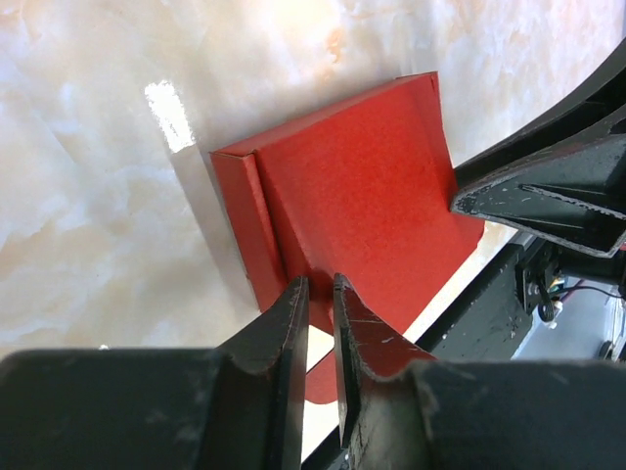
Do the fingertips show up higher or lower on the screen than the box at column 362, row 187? lower
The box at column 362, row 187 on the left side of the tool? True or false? false
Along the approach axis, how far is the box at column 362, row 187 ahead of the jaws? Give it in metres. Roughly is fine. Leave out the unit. 0.04
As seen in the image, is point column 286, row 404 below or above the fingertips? below
